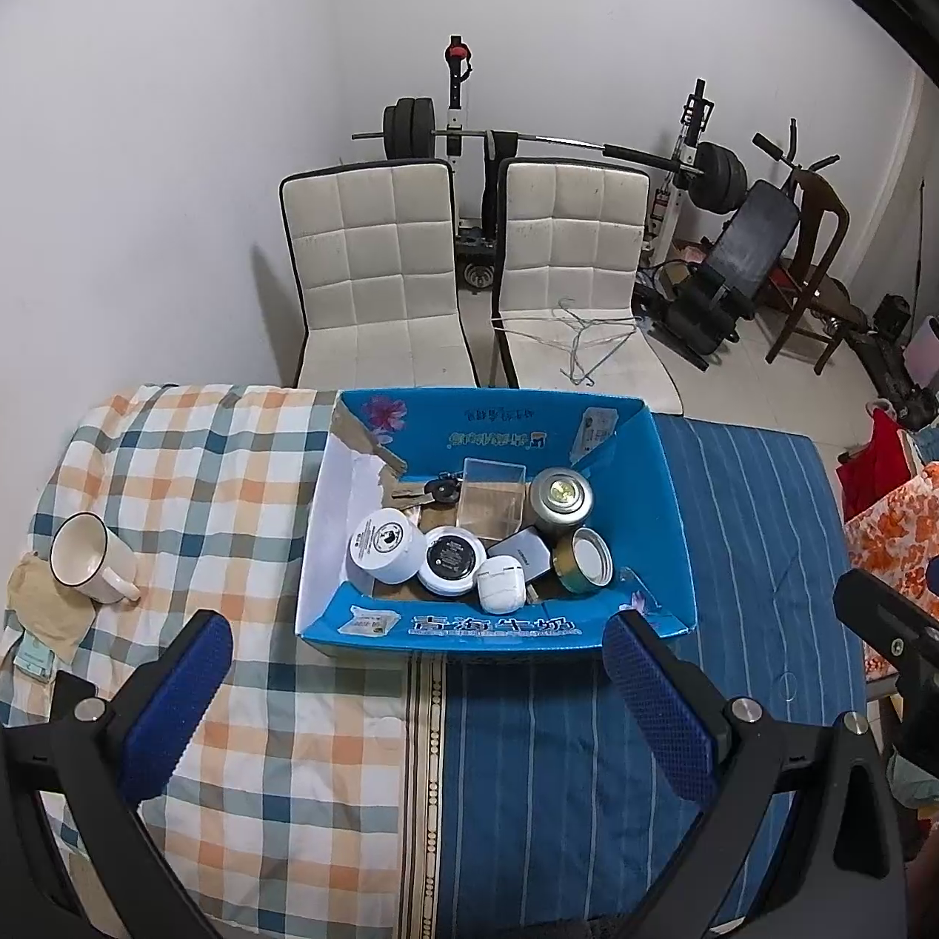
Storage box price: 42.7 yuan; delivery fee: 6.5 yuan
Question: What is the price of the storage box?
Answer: The storage box costs 42.7 yuan.

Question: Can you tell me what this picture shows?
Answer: A two-fingered gripper is held above a cloth-covered surface with an open box of small items, with chairs and exercise equipment behind it.

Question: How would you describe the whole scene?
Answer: An open box holding jars, tins, keys and other small items sits where a checked cloth meets a striped one. Two pale padded chairs stand behind it, one with wire hangers on its seat. Further back are a barbell on a rack, a workout bench and a wooden chair against plain walls.

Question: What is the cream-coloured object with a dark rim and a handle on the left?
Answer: It is a mug lying on its side.

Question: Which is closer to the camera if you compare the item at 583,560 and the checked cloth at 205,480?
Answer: the item at 583,560

